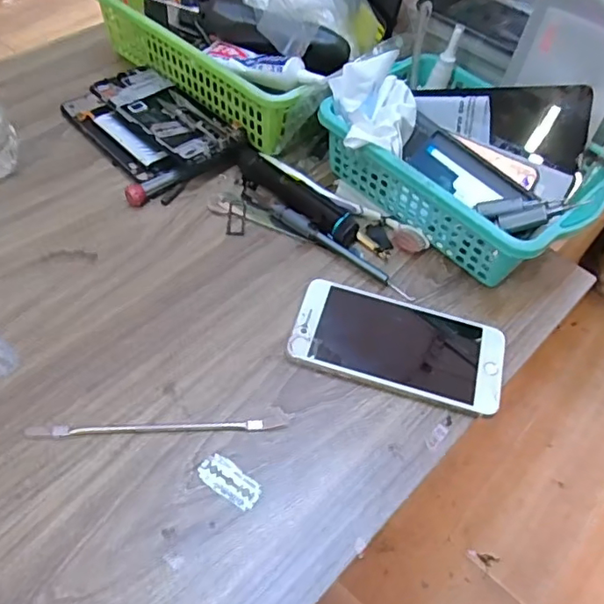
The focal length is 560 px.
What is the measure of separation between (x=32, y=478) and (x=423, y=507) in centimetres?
89.6

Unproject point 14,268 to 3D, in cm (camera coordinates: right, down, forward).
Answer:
(-22.5, -2.6, 44.0)

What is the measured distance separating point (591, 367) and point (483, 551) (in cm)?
51.8

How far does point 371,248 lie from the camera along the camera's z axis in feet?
1.568

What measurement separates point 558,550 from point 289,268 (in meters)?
0.922

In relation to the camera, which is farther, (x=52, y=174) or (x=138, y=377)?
(x=52, y=174)

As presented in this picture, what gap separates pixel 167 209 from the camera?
1.599 feet

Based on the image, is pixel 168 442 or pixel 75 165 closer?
pixel 168 442

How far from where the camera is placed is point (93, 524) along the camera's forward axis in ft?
1.095

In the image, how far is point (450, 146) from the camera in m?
0.484

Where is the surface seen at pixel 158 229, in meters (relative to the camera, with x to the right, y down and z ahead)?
(-0.122, -0.061, 0.475)

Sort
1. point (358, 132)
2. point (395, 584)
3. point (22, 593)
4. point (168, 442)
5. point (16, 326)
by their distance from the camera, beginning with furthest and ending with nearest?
point (395, 584)
point (358, 132)
point (16, 326)
point (168, 442)
point (22, 593)

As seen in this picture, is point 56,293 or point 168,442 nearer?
point 168,442

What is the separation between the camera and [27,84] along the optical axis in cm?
57.2

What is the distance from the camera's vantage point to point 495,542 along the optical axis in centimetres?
105.7

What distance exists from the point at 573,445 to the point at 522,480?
0.154 m

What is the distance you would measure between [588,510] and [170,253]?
1.042 metres

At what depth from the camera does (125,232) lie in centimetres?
47.0

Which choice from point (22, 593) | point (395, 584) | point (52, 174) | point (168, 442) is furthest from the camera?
point (395, 584)

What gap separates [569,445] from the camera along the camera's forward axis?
1187mm

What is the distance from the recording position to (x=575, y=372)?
1282 mm

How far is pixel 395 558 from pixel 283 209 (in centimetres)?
82.0

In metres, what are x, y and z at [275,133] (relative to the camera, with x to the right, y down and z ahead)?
(-0.024, -0.150, 0.500)
